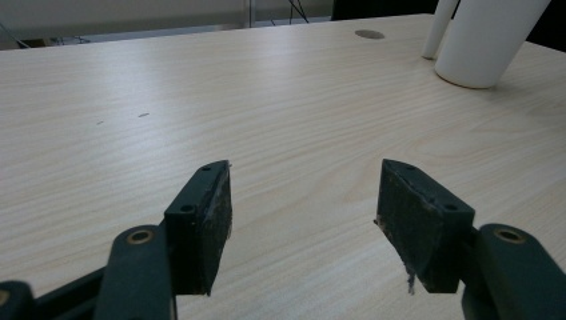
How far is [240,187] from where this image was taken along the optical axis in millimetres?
188

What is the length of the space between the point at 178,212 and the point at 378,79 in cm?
31.8

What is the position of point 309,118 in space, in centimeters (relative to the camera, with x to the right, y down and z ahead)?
(2.3, -3.8, 25.9)

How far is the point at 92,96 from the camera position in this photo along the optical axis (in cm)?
26.7

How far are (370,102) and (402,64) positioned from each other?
127 millimetres

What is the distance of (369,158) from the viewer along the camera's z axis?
0.220 m

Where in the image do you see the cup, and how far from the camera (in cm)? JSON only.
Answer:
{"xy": [483, 40], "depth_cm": 29.2}

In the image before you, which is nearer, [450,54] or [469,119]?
[469,119]

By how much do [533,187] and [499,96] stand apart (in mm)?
159

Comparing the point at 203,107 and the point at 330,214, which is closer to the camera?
the point at 330,214

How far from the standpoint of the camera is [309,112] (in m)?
0.266

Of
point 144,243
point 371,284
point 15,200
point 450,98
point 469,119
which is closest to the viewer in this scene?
point 144,243

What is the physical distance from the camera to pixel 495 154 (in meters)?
0.234

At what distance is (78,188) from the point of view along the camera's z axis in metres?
0.178

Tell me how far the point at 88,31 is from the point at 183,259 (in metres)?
1.441

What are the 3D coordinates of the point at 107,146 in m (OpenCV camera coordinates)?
(-0.129, -0.011, 0.212)

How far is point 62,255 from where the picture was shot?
0.143m

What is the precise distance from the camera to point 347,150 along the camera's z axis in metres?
0.226

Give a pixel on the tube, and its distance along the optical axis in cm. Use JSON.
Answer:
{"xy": [439, 26], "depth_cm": 35.9}
